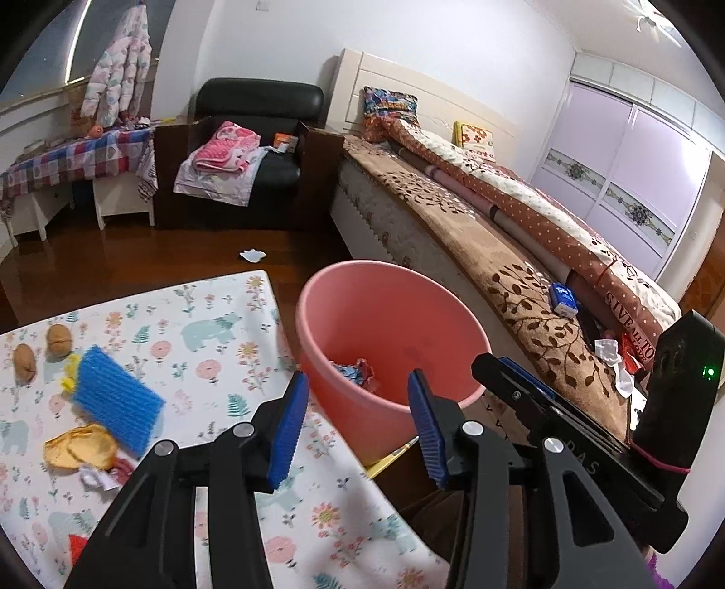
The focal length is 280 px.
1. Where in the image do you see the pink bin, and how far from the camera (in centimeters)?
column 385, row 317, 41.2cm
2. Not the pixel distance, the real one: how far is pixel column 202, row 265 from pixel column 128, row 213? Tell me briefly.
Somewhere around 76.9cm.
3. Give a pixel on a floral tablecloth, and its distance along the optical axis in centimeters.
column 218, row 326, 26.3cm
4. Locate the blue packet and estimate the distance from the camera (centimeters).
column 564, row 299, 45.0cm
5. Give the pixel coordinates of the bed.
column 499, row 236
